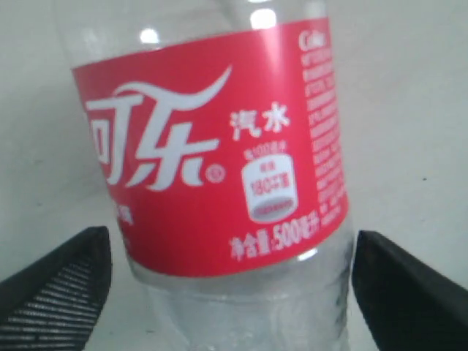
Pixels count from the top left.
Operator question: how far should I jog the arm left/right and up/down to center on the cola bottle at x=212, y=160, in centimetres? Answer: left 0.6, up 4.7
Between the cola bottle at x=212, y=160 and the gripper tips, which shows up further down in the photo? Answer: the gripper tips
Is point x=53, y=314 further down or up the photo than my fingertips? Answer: down
